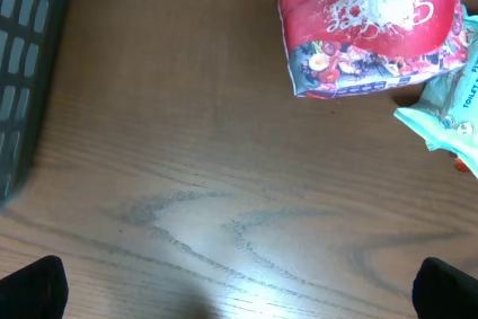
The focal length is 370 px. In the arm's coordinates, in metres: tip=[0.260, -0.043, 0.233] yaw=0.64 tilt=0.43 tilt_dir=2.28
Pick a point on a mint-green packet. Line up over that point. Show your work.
Mint-green packet: at (456, 116)
Going straight down, the gripper lands at: (243, 178)
Gap right in the image ≈ 0.164 m
Gap up in the image ≈ 0.056 m
Image right, in the arm's axes = (cos(yaw), sin(yaw)) = (cos(0.64), sin(0.64)) = (0.802, 0.597)
Image up, in the arm's axes = (-sin(yaw), cos(yaw)) = (-0.597, 0.802)
Move = gap right · image right + gap up · image up = 0.164 · (0.802, 0.597) + 0.056 · (-0.597, 0.802) = (0.098, 0.143) m
New position = tip + move = (0.260, -0.043) + (0.098, 0.143) = (0.358, 0.100) m
Distance to move = √(0.098² + 0.143²) = 0.173 m
Lined up before the move (within 0.02 m)? 0.173 ≥ 0.02, so no
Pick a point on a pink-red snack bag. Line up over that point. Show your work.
Pink-red snack bag: at (371, 8)
Going straight down, the gripper lands at: (243, 178)
Gap right in the image ≈ 0.091 m
Gap up in the image ≈ 0.133 m
Image right, in the arm's axes = (cos(yaw), sin(yaw)) = (cos(0.64), sin(0.64)) = (0.802, 0.597)
Image up, in the arm's axes = (-sin(yaw), cos(yaw)) = (-0.597, 0.802)
Move = gap right · image right + gap up · image up = 0.091 · (0.802, 0.597) + 0.133 · (-0.597, 0.802) = (-0.006, 0.161) m
New position = tip + move = (0.260, -0.043) + (-0.006, 0.161) = (0.254, 0.118) m
Distance to move = √((-0.006)² + 0.161²) = 0.161 m
Lined up before the move (within 0.02 m)? 0.161 ≥ 0.02, so no
